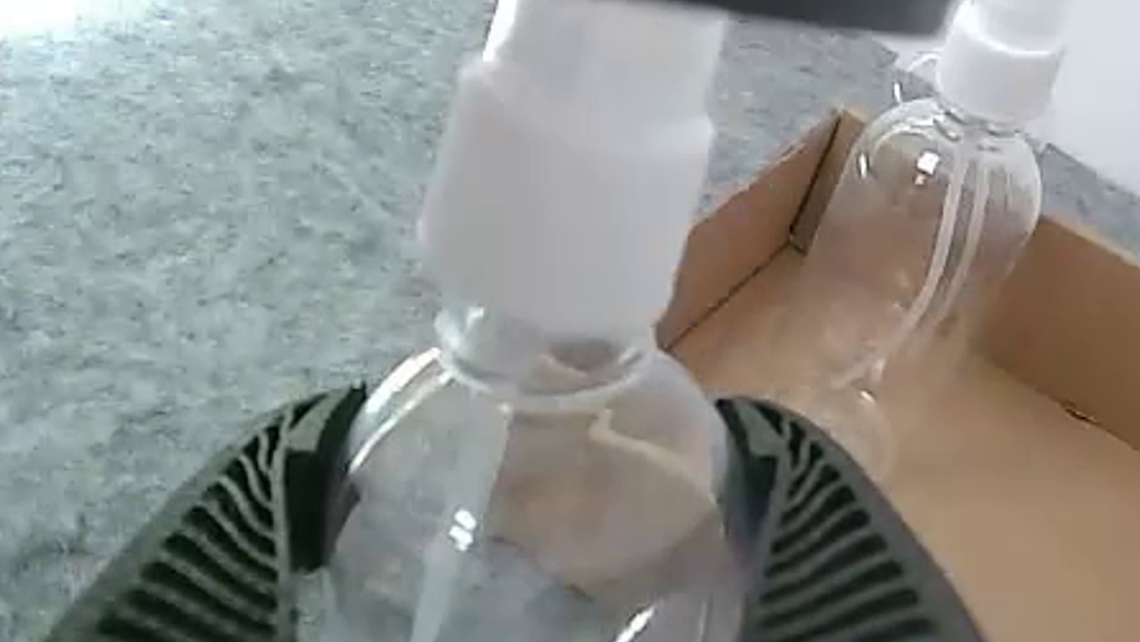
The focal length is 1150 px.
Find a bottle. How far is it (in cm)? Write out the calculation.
Position in the image: (936, 198)
Edges: (867, 127), (1034, 228)
Size in pixels = √((1034 - 867)² + (228 - 127)²) = 195 px
True size ≈ 4.1 cm
Depth = focal length · true size / size in pixels = 1150 · 4.1 / 195 = 24.2 cm
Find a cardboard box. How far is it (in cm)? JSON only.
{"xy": [1136, 484], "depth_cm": 31.8}
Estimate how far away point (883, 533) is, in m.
0.095
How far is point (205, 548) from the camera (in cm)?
9.4
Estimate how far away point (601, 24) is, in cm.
8.1
